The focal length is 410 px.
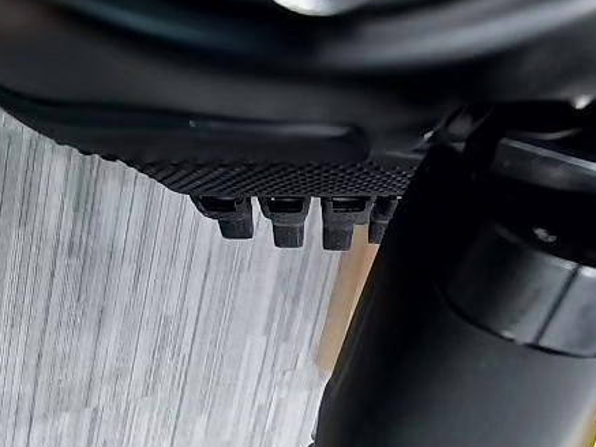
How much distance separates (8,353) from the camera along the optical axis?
2.048 ft

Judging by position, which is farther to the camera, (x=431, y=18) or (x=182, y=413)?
(x=182, y=413)

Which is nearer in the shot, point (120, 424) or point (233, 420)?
point (120, 424)

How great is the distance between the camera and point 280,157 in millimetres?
66

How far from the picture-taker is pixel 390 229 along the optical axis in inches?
2.39

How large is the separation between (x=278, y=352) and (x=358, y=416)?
1216mm

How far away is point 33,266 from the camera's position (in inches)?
24.95

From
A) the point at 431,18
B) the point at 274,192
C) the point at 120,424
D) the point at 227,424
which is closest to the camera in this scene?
the point at 431,18

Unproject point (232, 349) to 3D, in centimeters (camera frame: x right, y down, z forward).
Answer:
(-16.8, 32.6, 104.0)

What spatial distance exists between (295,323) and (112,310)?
0.621m

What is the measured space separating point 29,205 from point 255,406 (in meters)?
0.837

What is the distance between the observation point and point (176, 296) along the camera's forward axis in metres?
0.864

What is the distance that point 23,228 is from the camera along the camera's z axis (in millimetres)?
616

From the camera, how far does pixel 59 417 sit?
0.706m

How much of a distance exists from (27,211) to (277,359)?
0.802m

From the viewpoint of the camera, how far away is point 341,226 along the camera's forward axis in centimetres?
17.1

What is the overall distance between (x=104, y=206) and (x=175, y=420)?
0.532 m

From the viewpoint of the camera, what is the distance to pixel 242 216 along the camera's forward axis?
0.162m

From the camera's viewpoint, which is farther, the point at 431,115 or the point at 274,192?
the point at 274,192

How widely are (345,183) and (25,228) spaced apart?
660 millimetres

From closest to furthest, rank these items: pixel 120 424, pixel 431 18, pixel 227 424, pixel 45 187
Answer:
pixel 431 18
pixel 45 187
pixel 120 424
pixel 227 424

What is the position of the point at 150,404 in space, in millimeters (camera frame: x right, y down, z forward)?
(-315, 388, 862)

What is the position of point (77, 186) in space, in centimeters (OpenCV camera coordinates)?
(-33.8, -5.4, 66.5)
